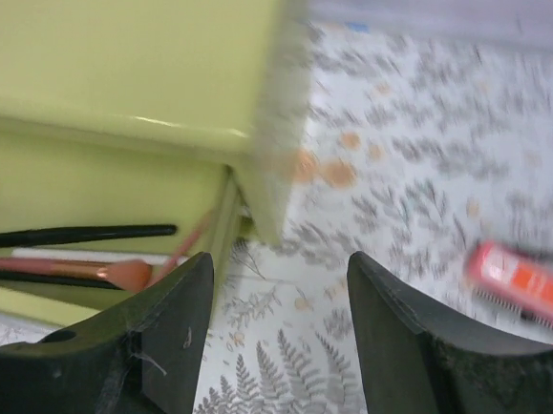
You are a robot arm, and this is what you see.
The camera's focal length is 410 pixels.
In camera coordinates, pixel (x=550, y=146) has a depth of 0.375 meters.
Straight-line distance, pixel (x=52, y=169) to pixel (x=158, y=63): 0.156 meters.
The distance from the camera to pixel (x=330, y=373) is 0.315 meters.
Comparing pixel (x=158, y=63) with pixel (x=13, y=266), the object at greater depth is pixel (x=13, y=266).
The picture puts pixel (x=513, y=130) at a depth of 0.384 meters.
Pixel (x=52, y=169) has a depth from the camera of 0.311 meters.
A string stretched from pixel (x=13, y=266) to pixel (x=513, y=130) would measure 0.431 meters.
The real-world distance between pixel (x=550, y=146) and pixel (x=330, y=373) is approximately 0.286 meters.
